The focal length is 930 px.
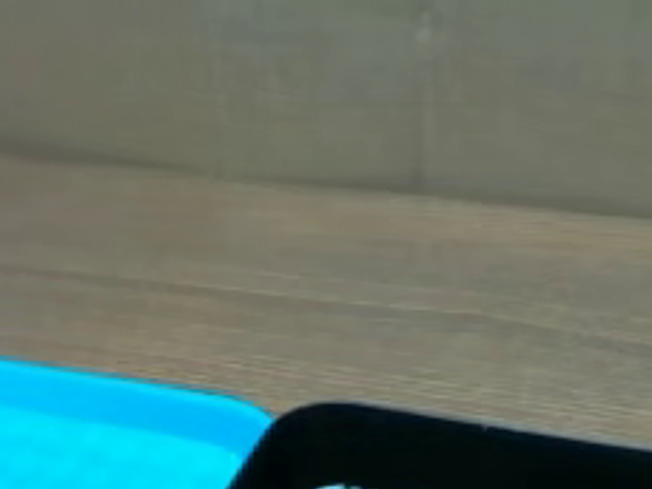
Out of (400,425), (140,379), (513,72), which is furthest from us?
(513,72)

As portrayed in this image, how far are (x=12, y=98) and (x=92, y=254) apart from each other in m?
0.211

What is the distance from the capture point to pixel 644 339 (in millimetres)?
471

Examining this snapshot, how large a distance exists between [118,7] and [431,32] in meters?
0.225

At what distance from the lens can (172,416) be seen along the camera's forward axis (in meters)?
0.422

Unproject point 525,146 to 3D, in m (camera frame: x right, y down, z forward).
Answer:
(0.138, -0.067, 0.621)

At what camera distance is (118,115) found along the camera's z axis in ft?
2.349

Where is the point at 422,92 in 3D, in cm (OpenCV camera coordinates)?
(6.8, -10.4, 62.7)

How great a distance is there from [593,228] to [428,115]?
0.138 metres

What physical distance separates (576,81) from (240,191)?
24.9 centimetres

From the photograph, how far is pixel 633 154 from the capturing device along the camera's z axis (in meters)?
0.597

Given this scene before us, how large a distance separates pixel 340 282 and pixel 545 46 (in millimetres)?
205

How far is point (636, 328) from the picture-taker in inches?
18.91

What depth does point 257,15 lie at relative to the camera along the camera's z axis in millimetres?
642

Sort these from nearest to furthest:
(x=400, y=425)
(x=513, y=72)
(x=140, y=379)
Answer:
(x=400, y=425) < (x=140, y=379) < (x=513, y=72)

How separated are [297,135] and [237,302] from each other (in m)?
0.186

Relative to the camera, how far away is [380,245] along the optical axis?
58.5 centimetres

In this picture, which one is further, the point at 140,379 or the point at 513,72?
the point at 513,72

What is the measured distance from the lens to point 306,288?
538mm

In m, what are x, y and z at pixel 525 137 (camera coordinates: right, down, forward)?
(0.137, -0.073, 0.618)

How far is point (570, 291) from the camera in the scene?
523mm

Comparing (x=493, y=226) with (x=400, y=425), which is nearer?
(x=400, y=425)
